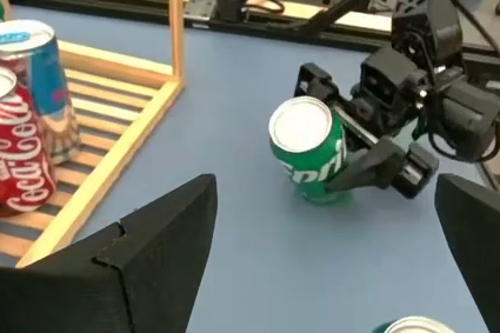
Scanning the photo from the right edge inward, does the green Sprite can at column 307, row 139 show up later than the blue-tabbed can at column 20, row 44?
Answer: No.
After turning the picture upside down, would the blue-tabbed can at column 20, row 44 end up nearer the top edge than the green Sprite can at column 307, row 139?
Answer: No.
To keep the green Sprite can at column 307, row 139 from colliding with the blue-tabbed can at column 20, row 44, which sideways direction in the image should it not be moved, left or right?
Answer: Left.
